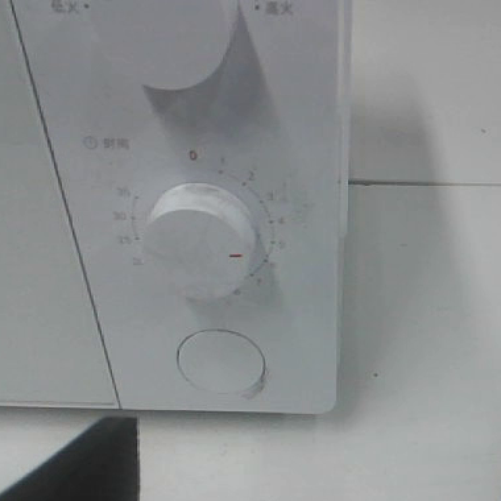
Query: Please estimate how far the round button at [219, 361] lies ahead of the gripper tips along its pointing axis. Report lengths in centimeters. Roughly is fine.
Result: 14 centimeters
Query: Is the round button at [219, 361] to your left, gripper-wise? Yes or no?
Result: Yes
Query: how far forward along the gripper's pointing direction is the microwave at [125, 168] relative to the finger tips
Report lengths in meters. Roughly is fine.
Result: 0.12 meters
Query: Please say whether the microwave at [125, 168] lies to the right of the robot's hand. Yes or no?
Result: No
